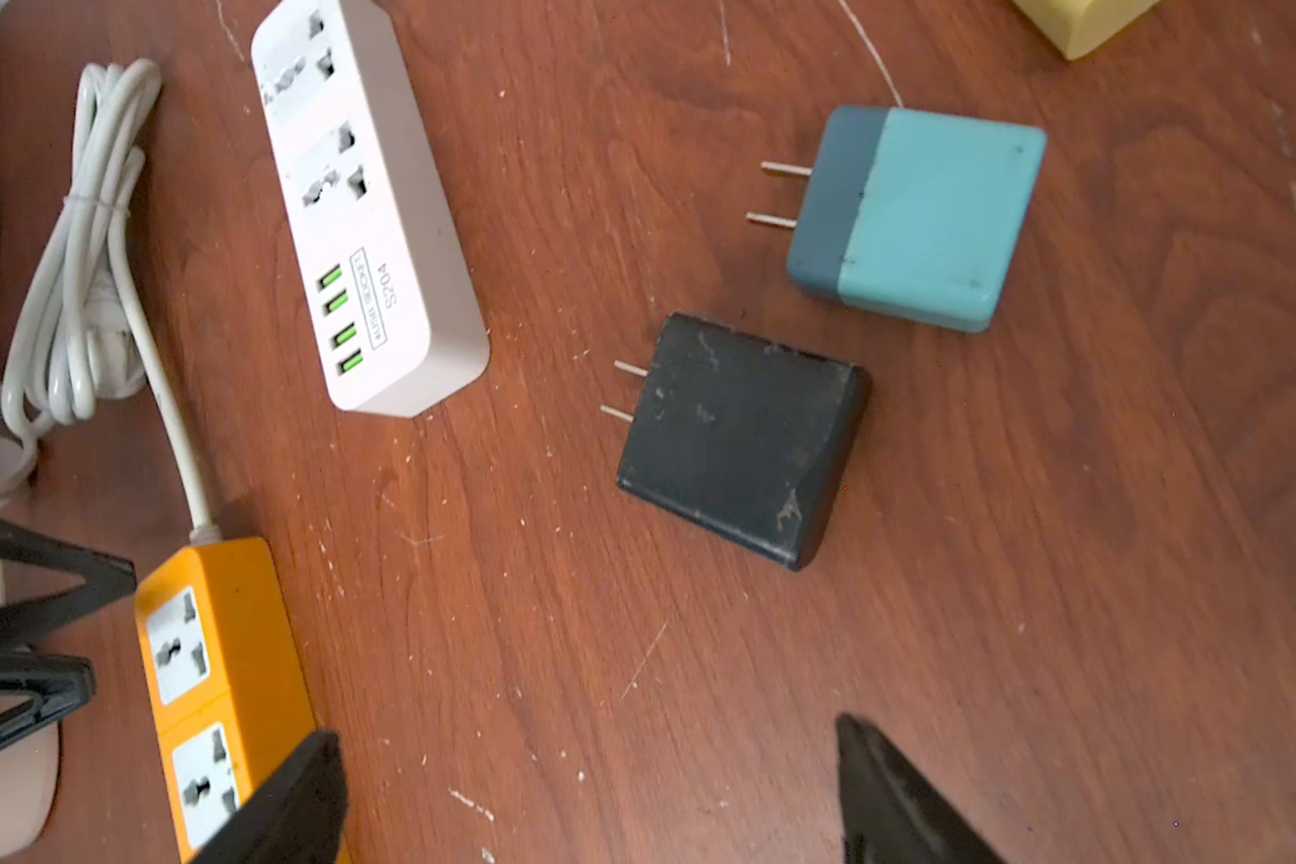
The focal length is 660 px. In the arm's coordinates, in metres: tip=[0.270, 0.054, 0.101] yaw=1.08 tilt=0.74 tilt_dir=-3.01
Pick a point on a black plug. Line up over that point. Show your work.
Black plug: at (742, 440)
Spot straight below the gripper: (772, 640)
Gap right in the image ≈ 0.002 m
Gap up in the image ≈ 0.047 m
Image right, in the arm's axes = (cos(yaw), sin(yaw)) = (cos(1.08), sin(1.08)) = (0.471, 0.882)
Image up, in the arm's axes = (-sin(yaw), cos(yaw)) = (-0.882, 0.471)
Move = gap right · image right + gap up · image up = 0.002 · (0.471, 0.882) + 0.047 · (-0.882, 0.471) = (-0.041, 0.024) m
Target = tip + move = (0.270, 0.054) + (-0.041, 0.024) = (0.229, 0.078) m
Length of the move = √((-0.041)² + 0.024²) = 0.048 m
Lined up to begin with (within 0.02 m)? 0.048 ≥ 0.02, so no
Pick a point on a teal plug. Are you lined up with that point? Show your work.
Teal plug: at (914, 216)
Spot straight below the gripper: (772, 640)
Gap right in the image ≈ 0.041 m
Gap up in the image ≈ 0.092 m
Image right, in the arm's axes = (cos(yaw), sin(yaw)) = (cos(1.08), sin(1.08)) = (0.471, 0.882)
Image up, in the arm's axes = (-sin(yaw), cos(yaw)) = (-0.882, 0.471)
Move = gap right · image right + gap up · image up = 0.041 · (0.471, 0.882) + 0.092 · (-0.882, 0.471) = (-0.062, 0.079) m
Target = tip + move = (0.270, 0.054) + (-0.062, 0.079) = (0.208, 0.133) m
Length of the move = √((-0.062)² + 0.079²) = 0.100 m
Lined up (within 0.02 m)? 0.100 ≥ 0.02, so no
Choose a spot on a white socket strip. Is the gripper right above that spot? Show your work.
White socket strip: at (363, 202)
Spot straight below the gripper: (772, 640)
Gap right in the image ≈ -0.126 m
Gap up in the image ≈ 0.125 m
Image right, in the arm's axes = (cos(yaw), sin(yaw)) = (cos(1.08), sin(1.08)) = (0.471, 0.882)
Image up, in the arm's axes = (-sin(yaw), cos(yaw)) = (-0.882, 0.471)
Move = gap right · image right + gap up · image up = -0.126 · (0.471, 0.882) + 0.125 · (-0.882, 0.471) = (-0.170, -0.052) m
Target = tip + move = (0.270, 0.054) + (-0.170, -0.052) = (0.100, 0.002) m
Length of the move = √((-0.170)² + (-0.052)²) = 0.178 m
Lined up (within 0.02 m)? 0.178 ≥ 0.02, so no
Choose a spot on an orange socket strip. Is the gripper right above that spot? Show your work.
Orange socket strip: at (255, 590)
Spot straight below the gripper: (772, 640)
Gap right in the image ≈ -0.204 m
Gap up in the image ≈ -0.002 m
Image right, in the arm's axes = (cos(yaw), sin(yaw)) = (cos(1.08), sin(1.08)) = (0.471, 0.882)
Image up, in the arm's axes = (-sin(yaw), cos(yaw)) = (-0.882, 0.471)
Move = gap right · image right + gap up · image up = -0.204 · (0.471, 0.882) + (-0.002) · (-0.882, 0.471) = (-0.094, -0.181) m
Target = tip + move = (0.270, 0.054) + (-0.094, -0.181) = (0.176, -0.127) m
Length of the move = √((-0.094)² + (-0.181)²) = 0.204 m
Lined up (within 0.02 m)? 0.204 ≥ 0.02, so no
